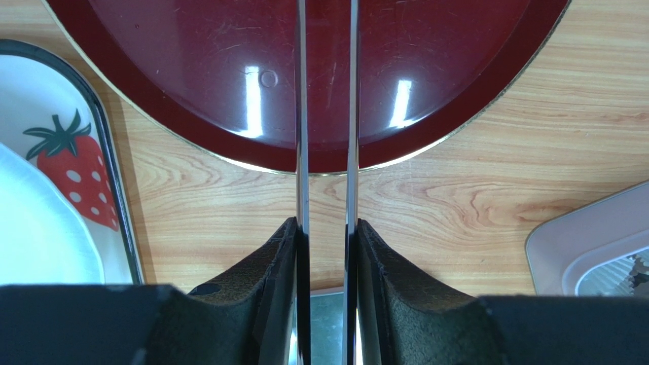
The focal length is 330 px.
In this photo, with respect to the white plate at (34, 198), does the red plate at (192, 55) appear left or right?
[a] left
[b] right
[b]
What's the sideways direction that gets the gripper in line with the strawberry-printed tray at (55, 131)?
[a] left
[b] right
[a]
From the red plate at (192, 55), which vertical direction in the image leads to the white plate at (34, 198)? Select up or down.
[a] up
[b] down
[b]
